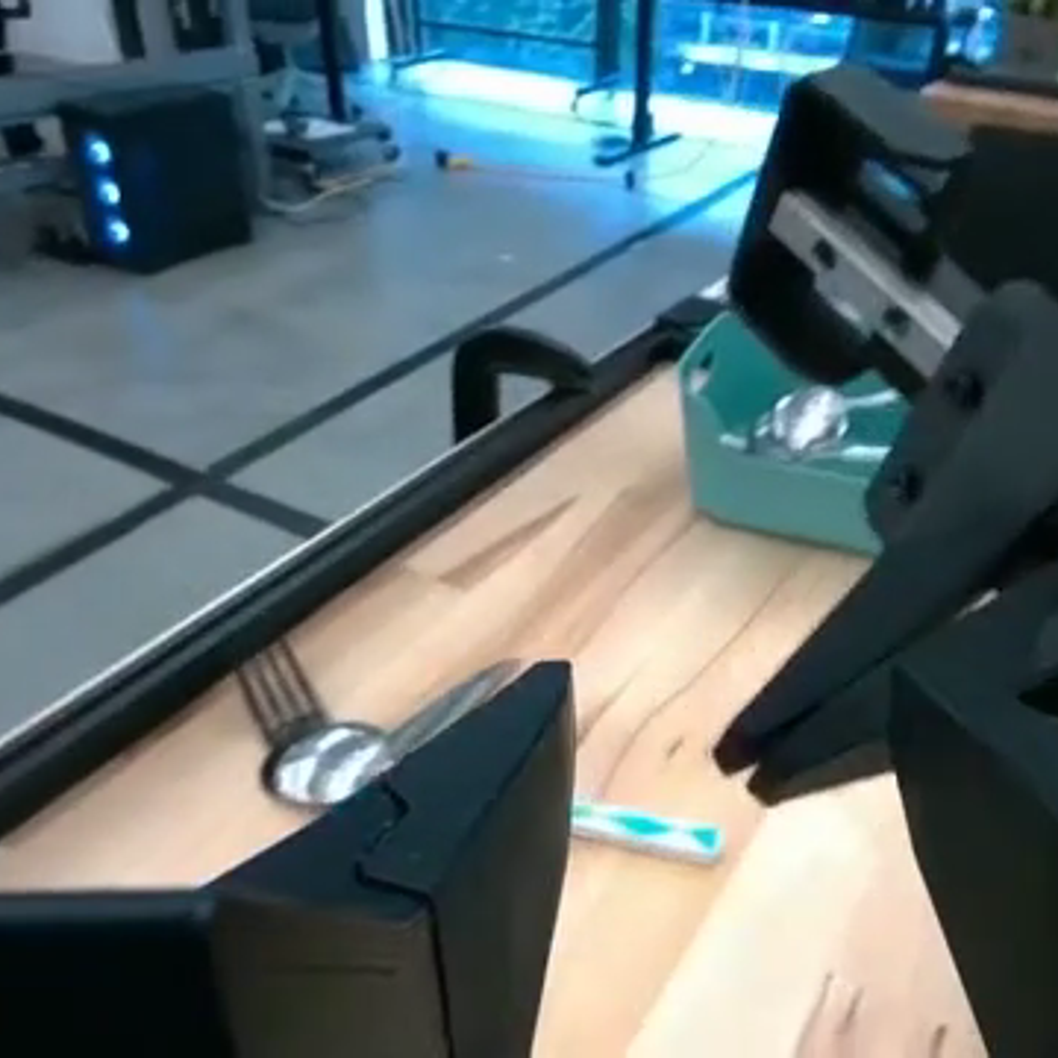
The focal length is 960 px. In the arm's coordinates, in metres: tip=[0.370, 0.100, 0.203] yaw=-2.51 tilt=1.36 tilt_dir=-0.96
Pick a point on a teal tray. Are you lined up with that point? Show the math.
Teal tray: pixel (765, 495)
Where the gripper would land if lowered vertically: below the image
Gap right in the image ≈ 0.062 m
Gap up in the image ≈ 0.346 m
Image right, in the arm's axes = (cos(yaw), sin(yaw)) = (cos(-2.51), sin(-2.51)) = (-0.807, -0.590)
Image up, in the arm's axes = (-sin(yaw), cos(yaw)) = (0.590, -0.807)
Move = gap right × image right + gap up × image up = 0.062 × (-0.807, -0.590) + 0.346 × (0.590, -0.807) = (0.154, -0.316) m
New position = tip + move = (0.370, 0.100) + (0.154, -0.316) = (0.524, -0.216) m
Distance to move = √(0.154² + (-0.316)²) = 0.352 m
Lined up (within 0.02 m)? 0.352 ≥ 0.02, so no
